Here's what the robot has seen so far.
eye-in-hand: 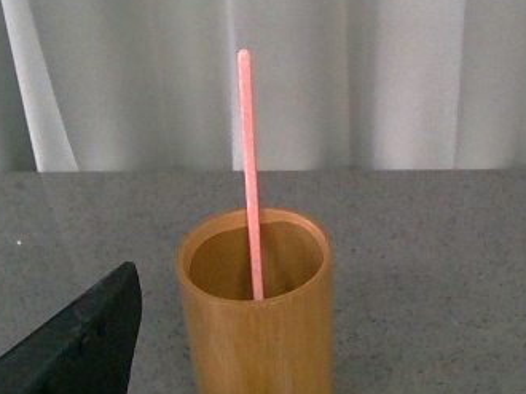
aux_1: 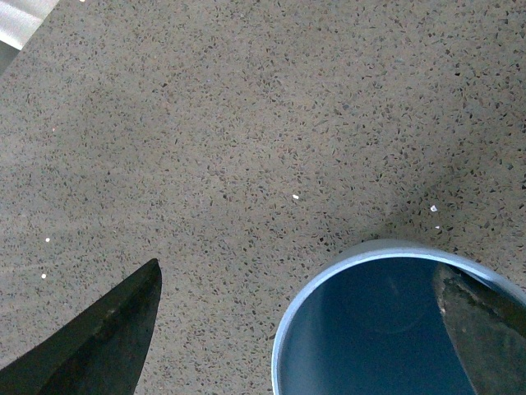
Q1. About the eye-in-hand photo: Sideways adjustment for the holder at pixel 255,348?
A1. It comes to 2.0 inches to the left.

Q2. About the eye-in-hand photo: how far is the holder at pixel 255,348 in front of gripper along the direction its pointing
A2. Still 5.8 inches.

